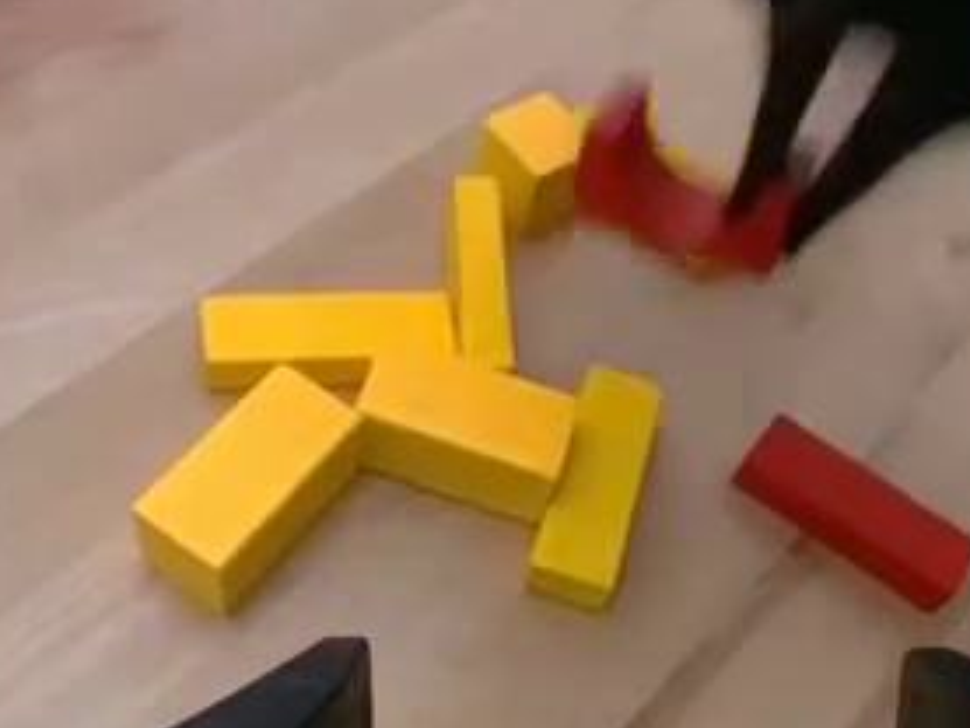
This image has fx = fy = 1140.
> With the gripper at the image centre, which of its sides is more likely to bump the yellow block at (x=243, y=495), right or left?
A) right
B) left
B
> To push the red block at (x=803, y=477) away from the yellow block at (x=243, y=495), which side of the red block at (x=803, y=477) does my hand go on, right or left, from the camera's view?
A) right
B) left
B
